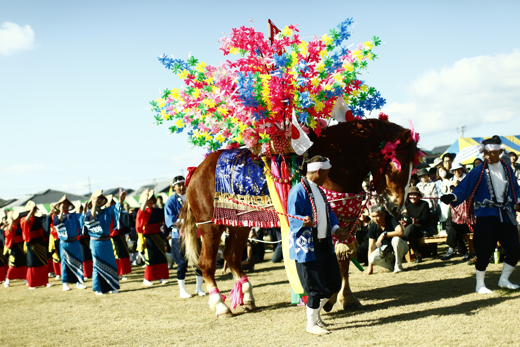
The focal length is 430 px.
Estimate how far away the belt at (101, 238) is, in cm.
835.9
